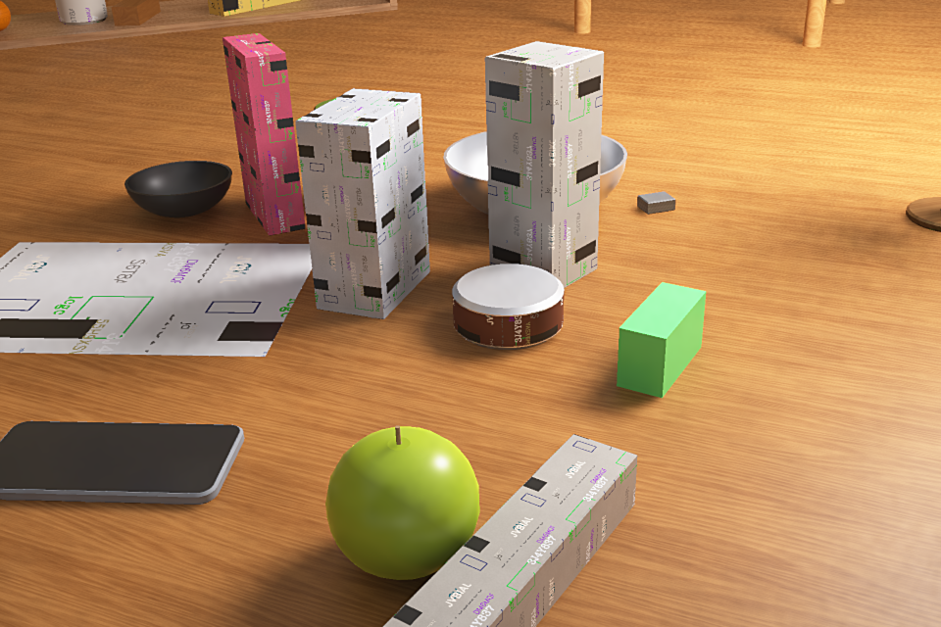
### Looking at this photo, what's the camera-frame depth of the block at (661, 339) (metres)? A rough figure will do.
Roughly 0.65 meters.

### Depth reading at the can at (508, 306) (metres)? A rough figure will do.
Roughly 0.72 meters.

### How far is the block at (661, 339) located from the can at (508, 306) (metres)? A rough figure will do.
Roughly 0.12 meters.

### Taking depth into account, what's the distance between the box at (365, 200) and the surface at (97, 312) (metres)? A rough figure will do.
Roughly 0.25 meters.

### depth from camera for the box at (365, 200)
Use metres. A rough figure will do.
Roughly 0.74 meters.

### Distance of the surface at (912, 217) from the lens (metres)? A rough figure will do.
Roughly 0.93 meters.

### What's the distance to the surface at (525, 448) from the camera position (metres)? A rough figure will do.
Roughly 0.63 meters.

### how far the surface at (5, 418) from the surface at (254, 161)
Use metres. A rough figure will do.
Roughly 0.35 meters.

